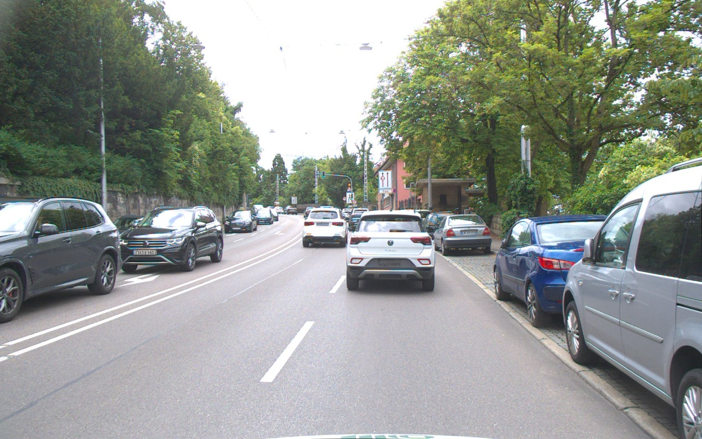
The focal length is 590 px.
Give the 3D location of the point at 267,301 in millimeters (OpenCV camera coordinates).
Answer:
(-1551, 1420, 10241)

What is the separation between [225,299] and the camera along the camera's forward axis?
10.4 m

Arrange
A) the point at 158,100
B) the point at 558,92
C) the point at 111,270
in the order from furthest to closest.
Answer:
the point at 158,100 → the point at 558,92 → the point at 111,270

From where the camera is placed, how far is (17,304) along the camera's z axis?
844 cm

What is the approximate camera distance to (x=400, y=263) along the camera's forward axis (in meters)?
10.7

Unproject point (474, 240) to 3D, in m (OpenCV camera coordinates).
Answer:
(4.05, 0.80, 20.27)

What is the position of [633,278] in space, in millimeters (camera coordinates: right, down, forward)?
(2188, 471, 4667)

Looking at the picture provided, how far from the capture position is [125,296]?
36.1 ft

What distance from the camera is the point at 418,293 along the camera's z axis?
1134 cm

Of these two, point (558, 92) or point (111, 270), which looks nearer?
point (111, 270)

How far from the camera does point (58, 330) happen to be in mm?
7793

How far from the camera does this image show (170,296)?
10911 mm

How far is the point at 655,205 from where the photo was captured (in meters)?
4.46

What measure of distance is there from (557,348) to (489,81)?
11827mm

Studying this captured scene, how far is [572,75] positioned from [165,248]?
12.3m

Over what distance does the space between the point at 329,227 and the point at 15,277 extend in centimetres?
1639

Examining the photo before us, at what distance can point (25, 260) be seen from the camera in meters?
8.55

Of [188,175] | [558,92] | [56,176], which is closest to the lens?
[558,92]

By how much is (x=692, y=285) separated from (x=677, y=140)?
5625 mm

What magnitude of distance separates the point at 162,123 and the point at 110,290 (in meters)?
22.2

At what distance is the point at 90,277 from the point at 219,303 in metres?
2.53

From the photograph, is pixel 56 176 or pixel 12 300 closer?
pixel 12 300

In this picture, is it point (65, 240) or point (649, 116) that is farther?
point (649, 116)
